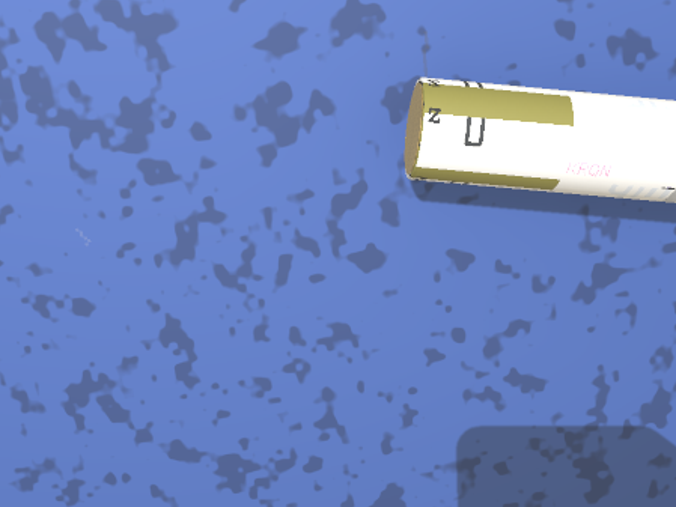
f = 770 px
**Question:** what is distance of the battery seen at (584, 143) to the camera
In centimeters, please. Digits only.
**Answer:** 15.6

**Question:** How far does the camera sit from the spot at (255, 60) in centimeters? Digits only.
**Answer:** 16.9

**Question:** Find the distance between the spot at (300, 44) and the camera. In centimeters, please. Digits only.
**Answer:** 16.9

**Question:** Report the depth value at the spot at (350, 397). In centimeters, please. Digits only.
**Answer:** 19.1

**Question:** If I drew a straight line from the battery seen at (584, 143) to the spot at (350, 397), how long would it be in centimeters? Digits only.
**Answer:** 8.1

**Question:** Is the distance from the camera to the spot at (148, 59) greater than the distance to the spot at (643, 403)?
**Answer:** No.

**Question:** What's the z-distance of the spot at (53, 423) from the camera in centimeters? Digits only.
**Answer:** 18.9

